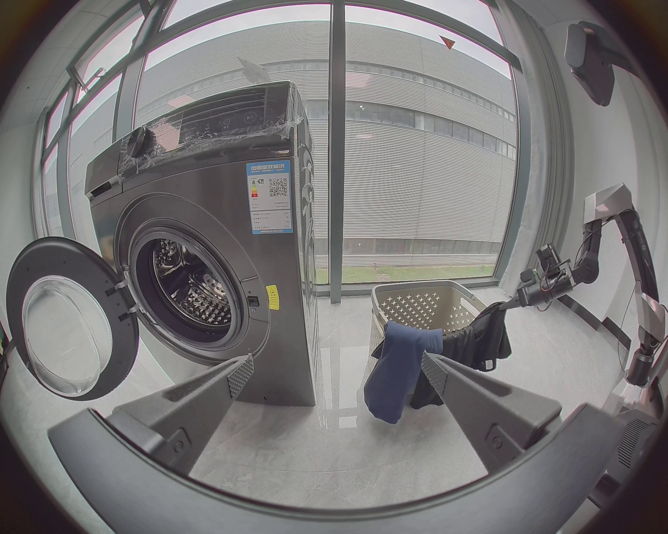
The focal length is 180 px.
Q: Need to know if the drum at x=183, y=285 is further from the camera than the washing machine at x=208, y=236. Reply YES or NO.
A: YES
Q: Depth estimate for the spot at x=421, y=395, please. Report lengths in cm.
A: 45.1 centimeters
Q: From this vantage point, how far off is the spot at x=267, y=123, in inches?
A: 7.8 inches
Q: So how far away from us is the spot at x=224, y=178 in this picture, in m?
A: 0.234 meters
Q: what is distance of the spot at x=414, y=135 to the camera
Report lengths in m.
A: 0.868 meters
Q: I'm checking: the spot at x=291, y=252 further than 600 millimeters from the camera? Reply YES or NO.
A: NO
